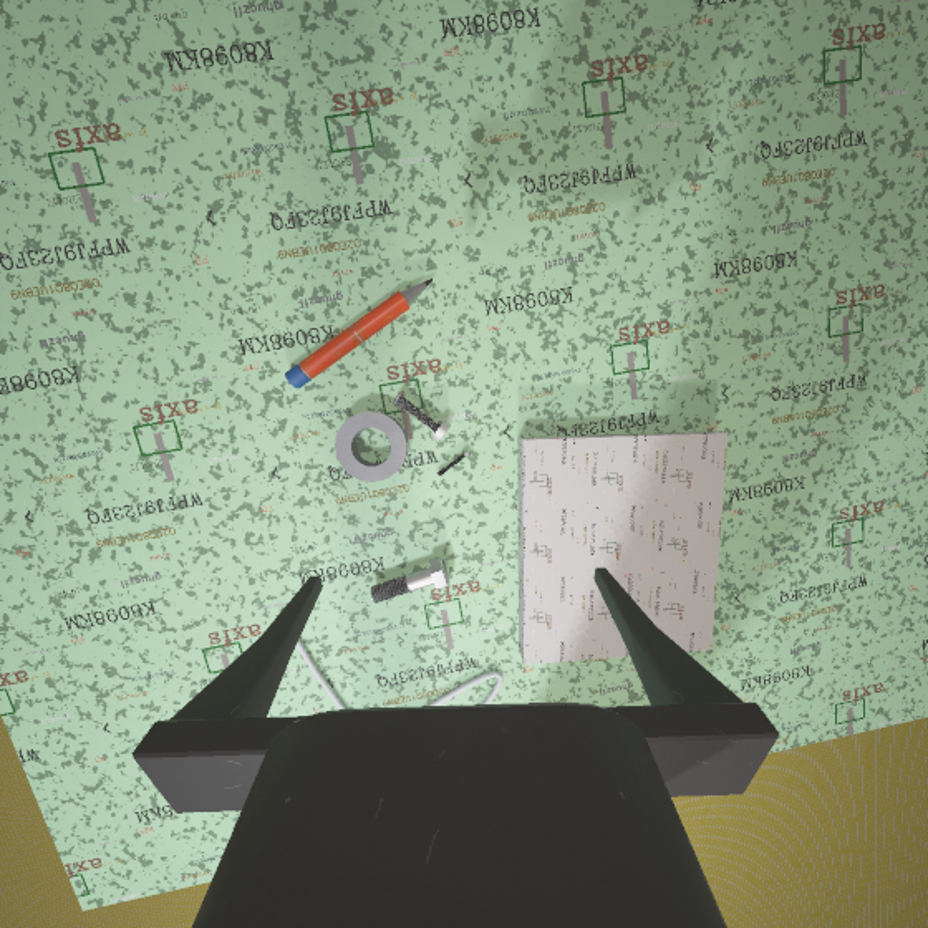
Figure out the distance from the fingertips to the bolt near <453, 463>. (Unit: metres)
0.196 m
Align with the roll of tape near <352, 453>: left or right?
left
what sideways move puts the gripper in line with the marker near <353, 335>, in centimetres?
left: 8.2 cm
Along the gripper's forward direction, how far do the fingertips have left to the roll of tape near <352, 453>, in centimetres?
17.6 cm
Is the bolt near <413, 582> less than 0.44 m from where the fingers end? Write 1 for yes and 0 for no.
1
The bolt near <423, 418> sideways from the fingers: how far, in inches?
left: 1.1 in
